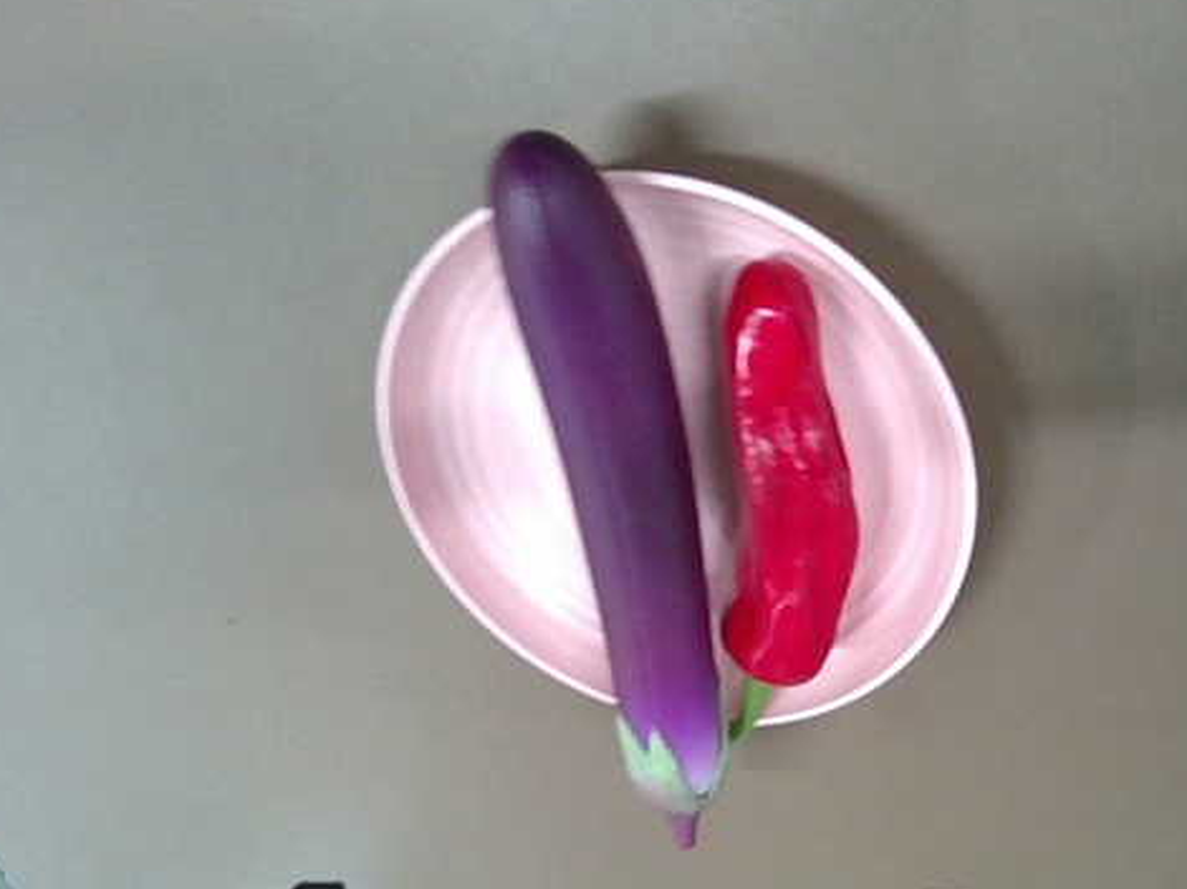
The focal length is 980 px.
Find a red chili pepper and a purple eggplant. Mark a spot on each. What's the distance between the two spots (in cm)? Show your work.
Red chili pepper: at (801, 531), depth ≈ 28.4 cm
Purple eggplant: at (572, 258), depth ≈ 23.8 cm
Gap in the image plane ≈ 8.8 cm
Depth gap = 28.4 - 23.8 = 4.6 cm
Straight-line distance = sqrt(gap in the image plane^2 + depth gap^2) = sqrt(8.8^2 + 4.6^2) = 9.9 cm
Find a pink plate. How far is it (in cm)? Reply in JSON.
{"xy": [471, 453], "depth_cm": 34.5}
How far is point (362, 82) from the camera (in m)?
0.29
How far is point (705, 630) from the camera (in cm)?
31.5
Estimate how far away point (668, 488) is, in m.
0.28
